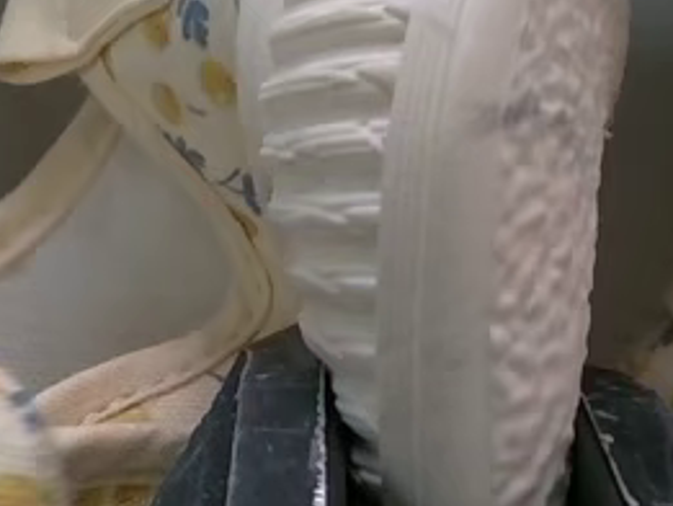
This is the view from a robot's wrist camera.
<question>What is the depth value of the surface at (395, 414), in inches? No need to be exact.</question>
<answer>3</answer>
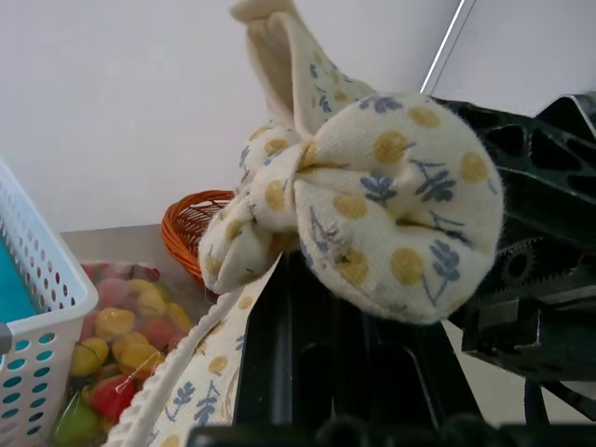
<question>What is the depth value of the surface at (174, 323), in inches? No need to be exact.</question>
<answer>14</answer>
